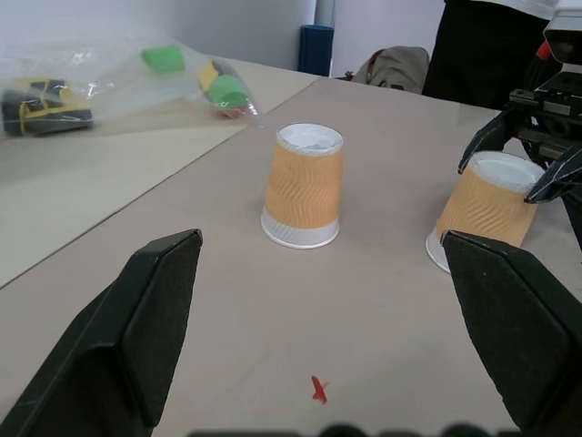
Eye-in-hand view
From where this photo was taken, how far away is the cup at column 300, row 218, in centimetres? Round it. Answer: Maybe 29 cm.
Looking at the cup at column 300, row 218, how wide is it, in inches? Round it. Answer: Best guess: 2 in.
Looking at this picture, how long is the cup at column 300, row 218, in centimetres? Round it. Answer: It measures roughly 10 cm.
